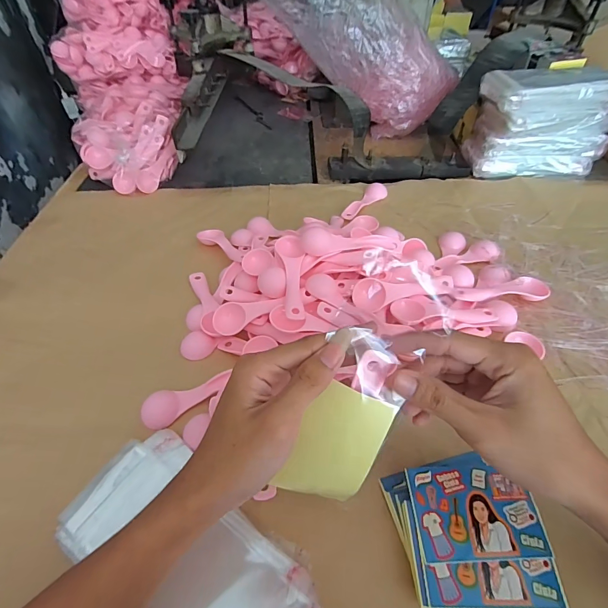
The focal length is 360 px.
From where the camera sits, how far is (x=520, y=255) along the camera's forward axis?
1.521ft

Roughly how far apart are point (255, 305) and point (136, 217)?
0.296 m

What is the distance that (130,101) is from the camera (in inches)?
26.06

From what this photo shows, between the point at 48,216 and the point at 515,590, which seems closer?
the point at 515,590

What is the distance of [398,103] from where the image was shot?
0.659m

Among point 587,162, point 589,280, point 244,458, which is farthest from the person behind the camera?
point 587,162

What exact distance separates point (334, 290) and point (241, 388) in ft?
0.648

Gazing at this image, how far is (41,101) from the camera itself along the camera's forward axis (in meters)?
1.188

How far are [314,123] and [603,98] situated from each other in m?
0.514

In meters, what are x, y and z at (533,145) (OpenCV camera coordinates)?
(0.381, -0.263, 0.599)

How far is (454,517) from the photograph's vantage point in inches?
10.13

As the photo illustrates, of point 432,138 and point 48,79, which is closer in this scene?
point 432,138

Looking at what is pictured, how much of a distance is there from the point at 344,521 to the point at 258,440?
13.0 cm

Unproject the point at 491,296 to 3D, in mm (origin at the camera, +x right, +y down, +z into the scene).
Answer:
(207, -8, 399)

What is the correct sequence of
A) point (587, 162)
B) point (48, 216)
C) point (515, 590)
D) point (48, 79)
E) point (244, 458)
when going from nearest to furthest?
point (244, 458)
point (515, 590)
point (48, 216)
point (587, 162)
point (48, 79)

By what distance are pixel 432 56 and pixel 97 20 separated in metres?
0.713

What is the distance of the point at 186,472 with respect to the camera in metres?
0.217

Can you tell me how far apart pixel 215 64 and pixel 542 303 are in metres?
0.757

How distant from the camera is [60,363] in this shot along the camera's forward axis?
1.294 feet

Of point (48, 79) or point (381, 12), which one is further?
point (48, 79)

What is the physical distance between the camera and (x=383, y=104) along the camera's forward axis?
0.668m

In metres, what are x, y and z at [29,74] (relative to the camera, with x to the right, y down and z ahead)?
(-0.861, -0.721, 1.137)

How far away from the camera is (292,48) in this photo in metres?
0.850
